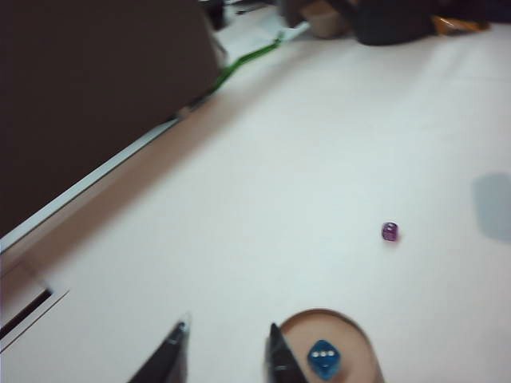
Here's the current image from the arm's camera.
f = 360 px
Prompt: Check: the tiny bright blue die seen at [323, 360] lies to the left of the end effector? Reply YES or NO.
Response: NO

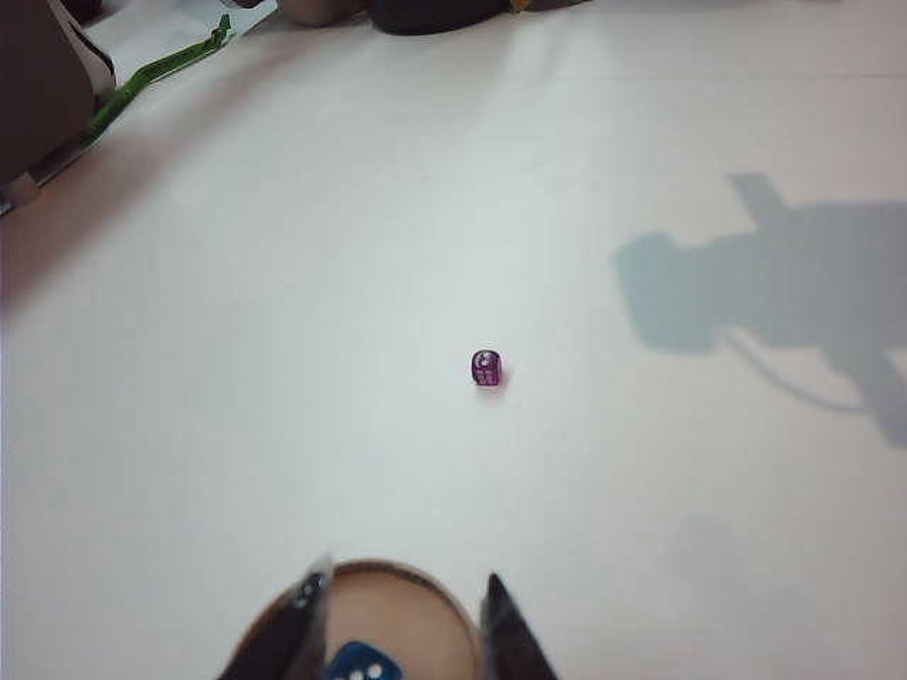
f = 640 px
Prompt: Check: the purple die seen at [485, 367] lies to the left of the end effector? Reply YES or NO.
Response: NO

